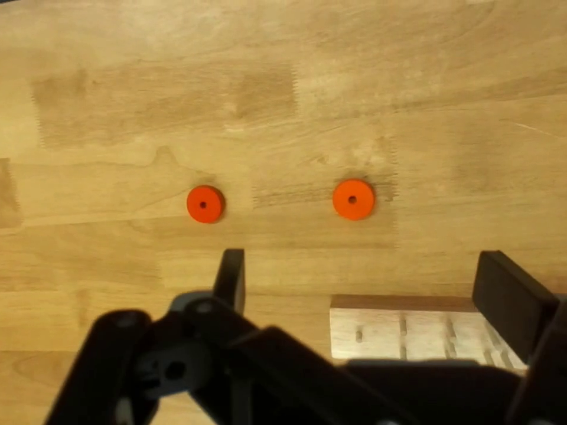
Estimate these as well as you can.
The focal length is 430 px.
Q1. Tell me how wide the orange disk at pixel (354, 199) is.
1. 0.8 in
2. 0.5 in
3. 2.5 in
4. 1.4 in
A1. 4

Q2. Tell me the distance from the viewpoint to the orange disk at pixel (354, 199).
1. 9.6 in
2. 15.4 in
3. 5.9 in
A2. 2

